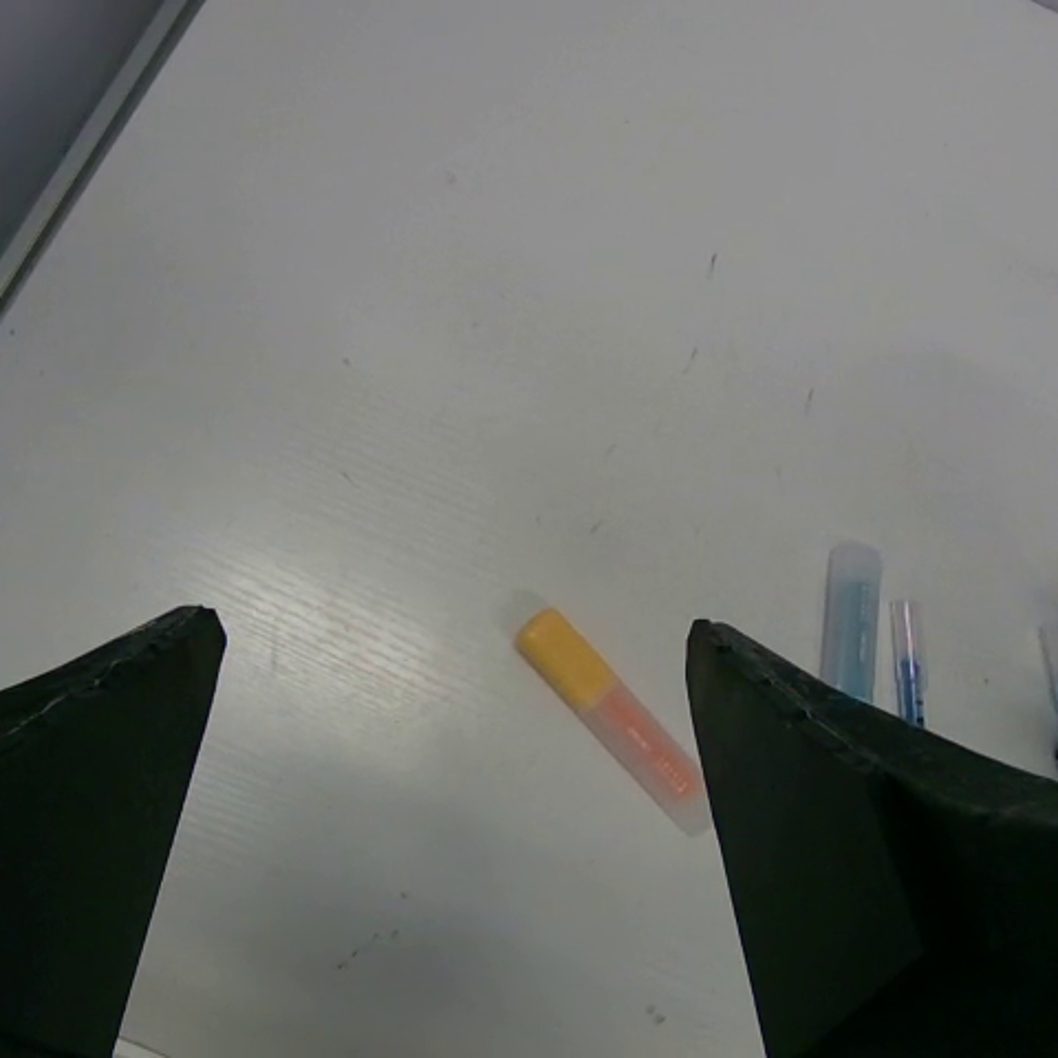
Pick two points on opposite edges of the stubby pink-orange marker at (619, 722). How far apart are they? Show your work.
Actual size ≈ 2.4 cm
Endpoints: (599, 741), (640, 704)
Apparent size = sqrt((640 - 599)^2 + (741 - 704)^2) = 55 px
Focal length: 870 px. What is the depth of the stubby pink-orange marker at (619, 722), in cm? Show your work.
Depth = focal length * actual size / apparent size = 870 * 2.4 / 55 = 38.0 cm
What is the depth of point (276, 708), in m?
0.365
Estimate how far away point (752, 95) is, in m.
0.467
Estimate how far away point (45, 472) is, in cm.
37.5
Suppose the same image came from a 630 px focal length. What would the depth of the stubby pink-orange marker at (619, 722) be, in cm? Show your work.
Depth = focal length * actual size / apparent size = 630 * 2.4 / 55 = 27.5 cm
